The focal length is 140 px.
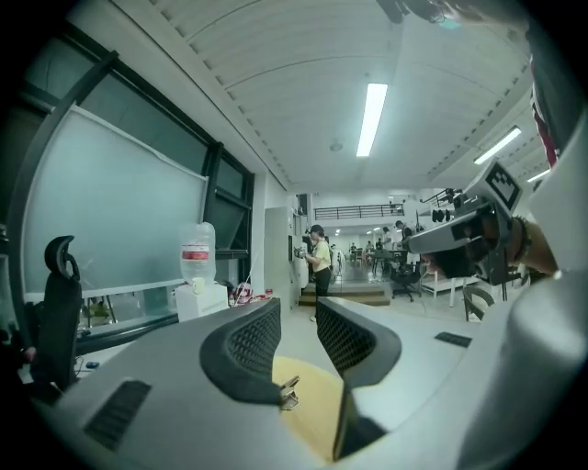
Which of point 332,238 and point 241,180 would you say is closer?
point 241,180

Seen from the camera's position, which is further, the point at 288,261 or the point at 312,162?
the point at 312,162

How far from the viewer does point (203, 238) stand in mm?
874

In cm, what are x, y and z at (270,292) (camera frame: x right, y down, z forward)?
(-38.6, 89.9, 197.4)

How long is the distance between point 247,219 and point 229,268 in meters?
0.929

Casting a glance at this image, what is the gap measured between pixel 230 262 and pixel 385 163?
362.0cm

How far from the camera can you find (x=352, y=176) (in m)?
3.103

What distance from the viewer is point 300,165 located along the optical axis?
108.47 inches

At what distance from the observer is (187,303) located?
736 mm

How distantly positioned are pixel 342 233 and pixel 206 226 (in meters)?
4.490

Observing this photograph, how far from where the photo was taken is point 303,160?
2550 millimetres

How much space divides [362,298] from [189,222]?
298.7cm

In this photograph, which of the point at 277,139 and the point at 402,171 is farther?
the point at 402,171

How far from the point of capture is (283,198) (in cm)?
329.7

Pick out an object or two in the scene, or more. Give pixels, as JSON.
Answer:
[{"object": "tabletop", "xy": [311, 419]}]

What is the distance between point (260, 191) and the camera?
2382mm

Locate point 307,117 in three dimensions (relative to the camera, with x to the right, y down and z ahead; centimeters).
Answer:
(14.8, -155.6, 154.2)

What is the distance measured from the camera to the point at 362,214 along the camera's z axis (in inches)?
183.69
